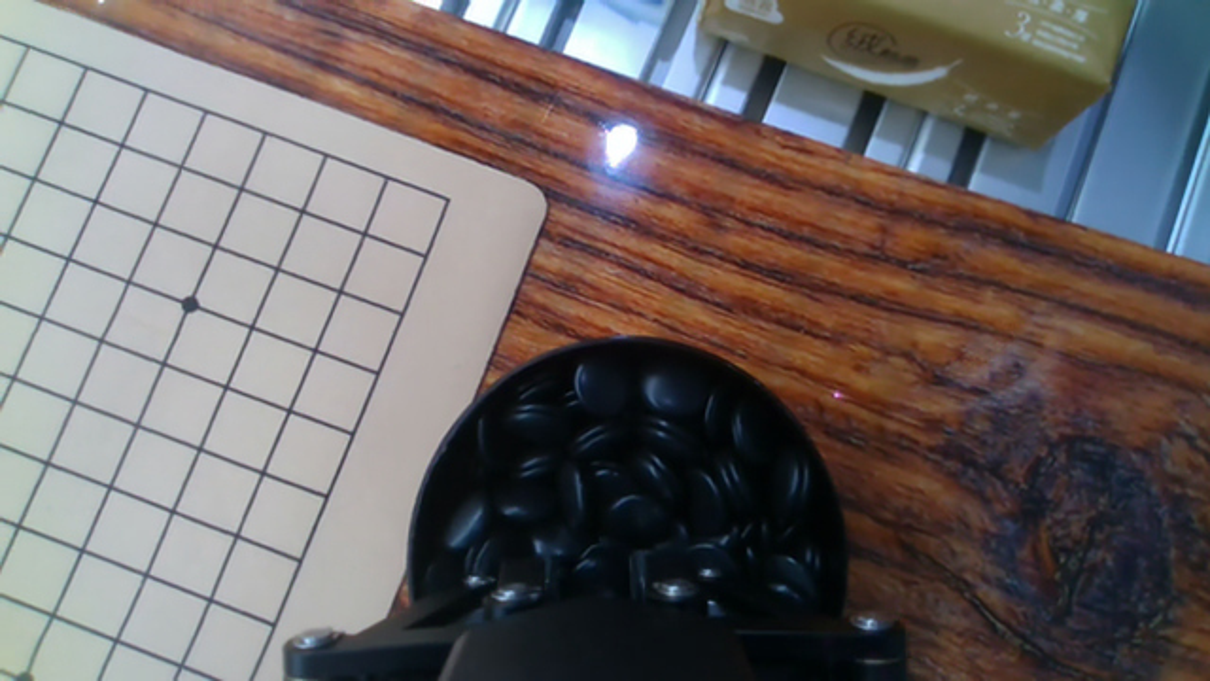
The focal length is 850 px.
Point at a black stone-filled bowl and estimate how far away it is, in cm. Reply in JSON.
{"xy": [628, 451], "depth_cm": 26.1}
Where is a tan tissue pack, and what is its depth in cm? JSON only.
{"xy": [1002, 65], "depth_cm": 27.6}
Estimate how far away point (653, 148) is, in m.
0.316
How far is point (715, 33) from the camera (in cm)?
31.1
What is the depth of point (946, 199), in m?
0.314
